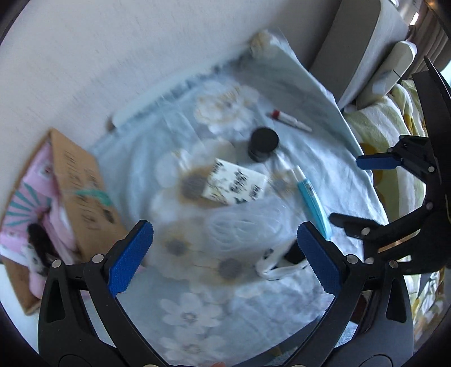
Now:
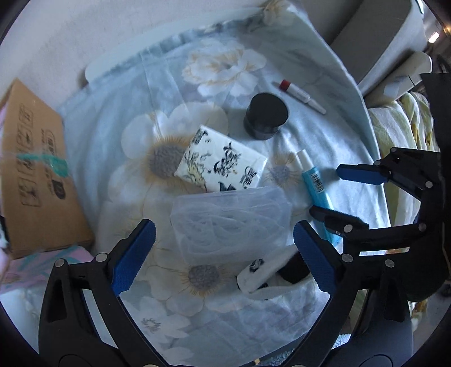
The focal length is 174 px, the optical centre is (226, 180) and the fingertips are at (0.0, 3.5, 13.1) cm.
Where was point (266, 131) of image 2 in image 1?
[264, 156]
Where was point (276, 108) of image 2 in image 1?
[269, 138]
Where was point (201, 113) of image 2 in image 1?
[215, 148]
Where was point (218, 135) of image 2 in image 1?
[229, 164]
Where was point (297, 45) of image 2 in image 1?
[282, 74]
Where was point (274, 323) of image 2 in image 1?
[290, 305]
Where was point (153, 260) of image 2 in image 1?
[190, 261]
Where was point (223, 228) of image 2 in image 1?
[241, 229]
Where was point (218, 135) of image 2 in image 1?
[230, 164]
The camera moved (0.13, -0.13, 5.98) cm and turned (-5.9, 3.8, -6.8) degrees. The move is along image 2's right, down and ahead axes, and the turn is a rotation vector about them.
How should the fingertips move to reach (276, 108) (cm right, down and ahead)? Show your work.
Match in image 1: (269, 138)
Lens distortion: too large to triangulate
Depth: about 14.4 cm
Right of the camera: about 4.6 cm
Down from the camera: about -6.5 cm
Offset = (right, down, depth) - fingertips = (4.6, -6.5, 14.4) - (0.0, 3.5, 13.1) = (4.6, -10.0, 1.3) cm
Between the fingers? no
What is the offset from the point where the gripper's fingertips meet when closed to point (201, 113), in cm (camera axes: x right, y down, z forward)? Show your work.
Match in image 1: (215, 148)
Lens distortion: too large to triangulate
Depth: about 16.7 cm
Right of the camera: about -2.5 cm
Down from the camera: about -6.8 cm
Offset = (right, down, depth) - fingertips = (-2.5, -6.8, 16.7) - (0.0, 3.5, 13.1) = (-2.5, -10.3, 3.6) cm
Between the fingers? no
